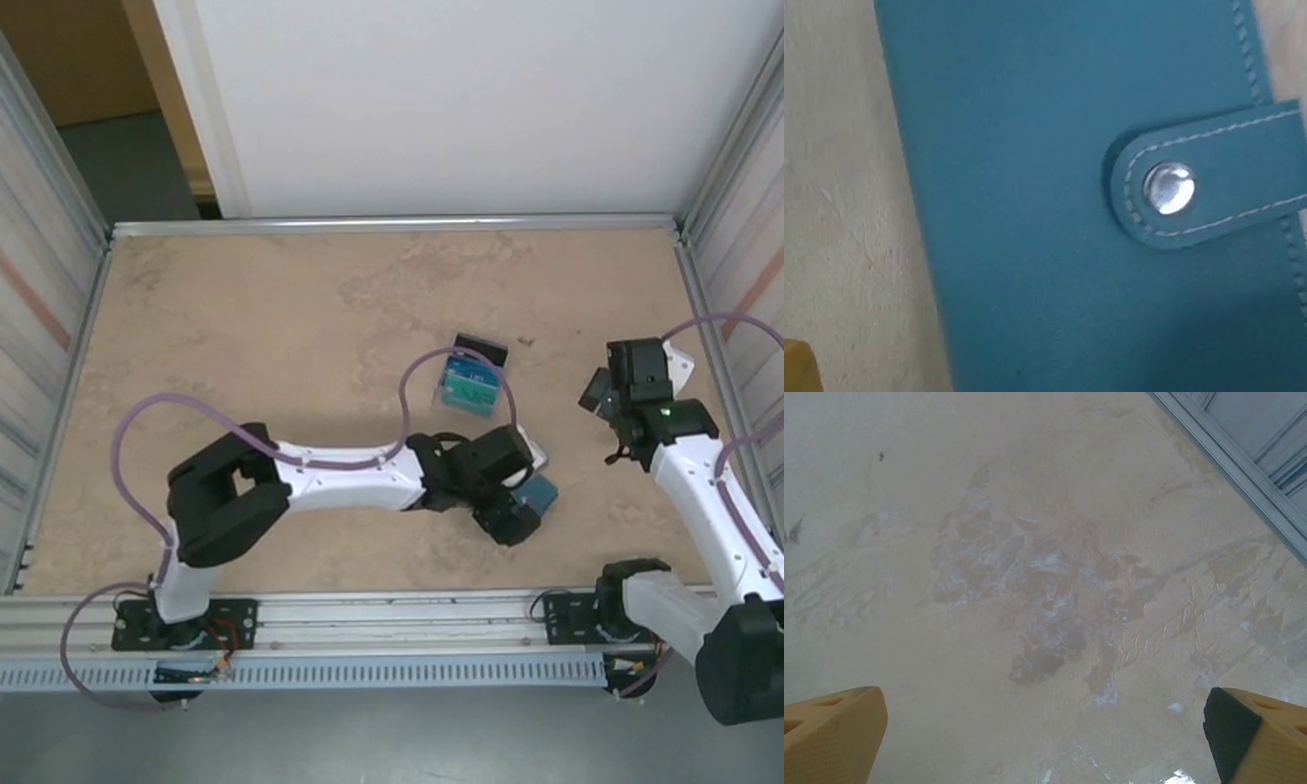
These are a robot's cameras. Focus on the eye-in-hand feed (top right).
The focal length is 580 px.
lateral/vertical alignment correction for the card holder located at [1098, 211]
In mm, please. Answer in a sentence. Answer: To aim the arm at the card holder located at [1098, 211], jog it 0 mm right and 14 mm up.
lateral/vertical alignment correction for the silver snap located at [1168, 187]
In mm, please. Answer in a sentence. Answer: To aim the arm at the silver snap located at [1168, 187], jog it 13 mm right and 19 mm up.
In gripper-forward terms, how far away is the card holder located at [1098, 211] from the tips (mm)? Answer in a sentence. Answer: Measured along the approach axis, the fingertips are short of the card holder located at [1098, 211] by 23 mm.
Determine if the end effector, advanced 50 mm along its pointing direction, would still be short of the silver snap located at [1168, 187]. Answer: No
